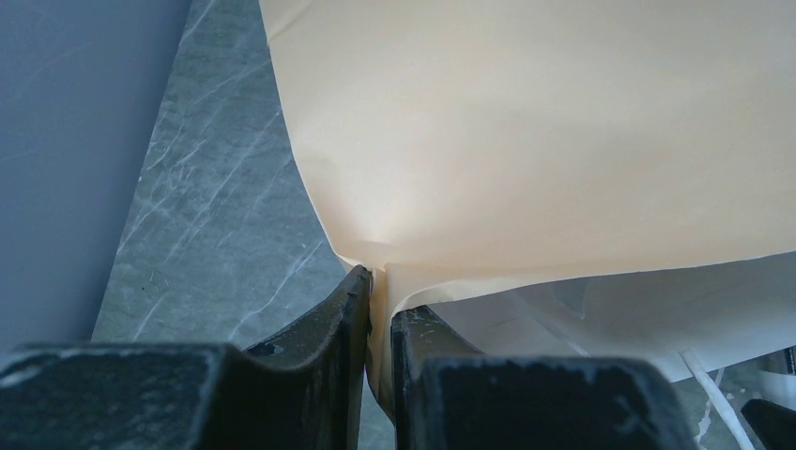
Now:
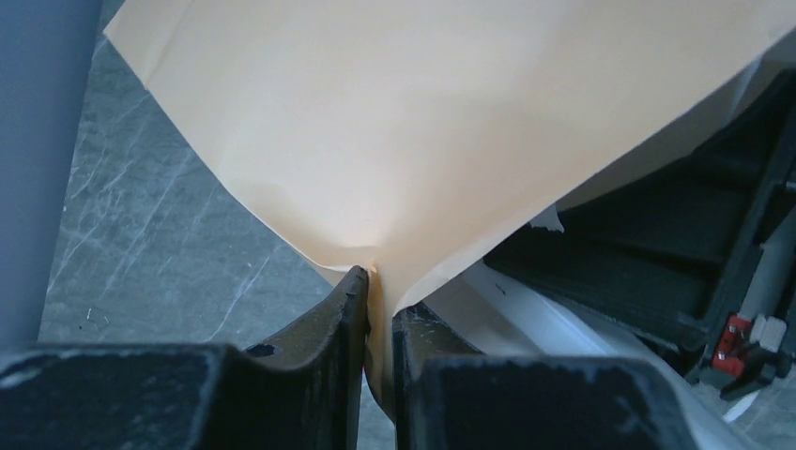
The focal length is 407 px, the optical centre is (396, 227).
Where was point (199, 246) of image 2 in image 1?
[259, 223]
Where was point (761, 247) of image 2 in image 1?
moved
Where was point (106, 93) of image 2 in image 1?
[188, 77]
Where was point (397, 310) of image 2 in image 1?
on the gripper
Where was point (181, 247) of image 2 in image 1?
[242, 224]
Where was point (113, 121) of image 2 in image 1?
[191, 102]
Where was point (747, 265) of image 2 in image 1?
moved
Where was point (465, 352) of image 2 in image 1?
on the gripper
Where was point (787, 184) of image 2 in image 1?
moved
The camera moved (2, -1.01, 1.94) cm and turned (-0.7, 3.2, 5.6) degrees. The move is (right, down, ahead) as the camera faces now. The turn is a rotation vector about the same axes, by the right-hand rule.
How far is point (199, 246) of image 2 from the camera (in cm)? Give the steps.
Match in image 1: (259, 223)
Lens distortion: small
With the camera's turn undone = (259, 223) rotated by (0.7, -3.2, -5.6) degrees = (233, 233)
Parallax in x = 233 - 199 = 34 px
Pixels from centre = 233 - 396 = -163 px
Depth = (focal length * move right - pixels from centre * move ahead) / parallax = (407 * 2 - (-163) * 1.94) / 34 = (814 - (-316.22)) / 34 = 1130.22 / 34 = 33.2 cm
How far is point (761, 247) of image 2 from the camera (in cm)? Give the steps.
Match in image 1: it moved, so can't triangulate
Depth by eye: about 12.9 cm
